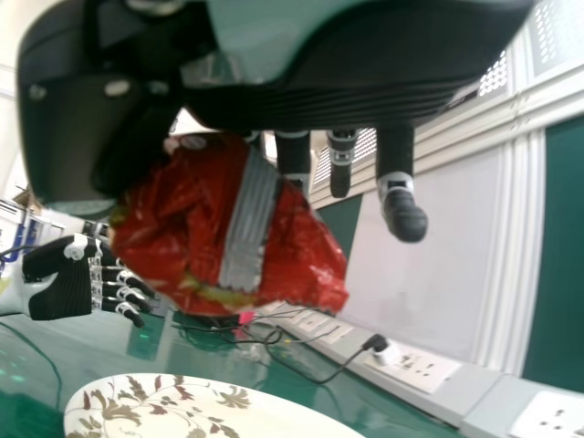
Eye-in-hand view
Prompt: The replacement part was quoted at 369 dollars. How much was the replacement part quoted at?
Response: The replacement part was quoted at 369 dollars.

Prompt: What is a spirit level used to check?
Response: A spirit level checks whether a surface is perfectly horizontal or vertical.

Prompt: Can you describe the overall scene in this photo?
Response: A black robotic hand holds a crumpled red package above a green tabletop. A plate with a leafy pattern sits below it, and another robotic hand is visible on the left. Power sockets and cables run along the back of the table, near pale panels.

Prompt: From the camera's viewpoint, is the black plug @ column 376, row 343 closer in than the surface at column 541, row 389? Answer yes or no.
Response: No

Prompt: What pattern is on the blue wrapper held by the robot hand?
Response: The wrapper is red, with a grey stripe.

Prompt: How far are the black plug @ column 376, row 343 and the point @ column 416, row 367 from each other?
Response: Approximately 8.0 cm

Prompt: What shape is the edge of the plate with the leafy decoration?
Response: The plate has a curved, rounded edge.

